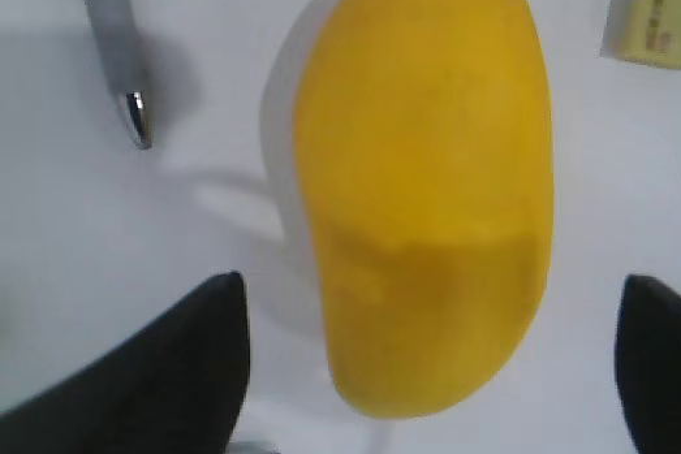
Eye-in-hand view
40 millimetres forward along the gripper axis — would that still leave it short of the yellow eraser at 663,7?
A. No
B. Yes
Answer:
B
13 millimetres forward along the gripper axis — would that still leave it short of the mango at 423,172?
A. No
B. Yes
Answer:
B
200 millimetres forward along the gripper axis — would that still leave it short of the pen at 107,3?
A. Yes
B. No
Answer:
B
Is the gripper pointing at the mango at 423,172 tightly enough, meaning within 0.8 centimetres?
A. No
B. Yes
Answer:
A
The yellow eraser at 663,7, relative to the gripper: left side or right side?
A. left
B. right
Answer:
B
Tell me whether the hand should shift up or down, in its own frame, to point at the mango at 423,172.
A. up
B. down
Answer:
A
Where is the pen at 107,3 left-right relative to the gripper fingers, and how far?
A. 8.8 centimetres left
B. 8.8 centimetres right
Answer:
A
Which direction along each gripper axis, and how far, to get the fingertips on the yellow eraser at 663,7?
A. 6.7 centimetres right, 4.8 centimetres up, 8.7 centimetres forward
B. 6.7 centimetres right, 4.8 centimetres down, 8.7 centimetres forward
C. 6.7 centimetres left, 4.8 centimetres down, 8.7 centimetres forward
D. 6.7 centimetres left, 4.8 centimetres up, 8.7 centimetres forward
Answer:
A
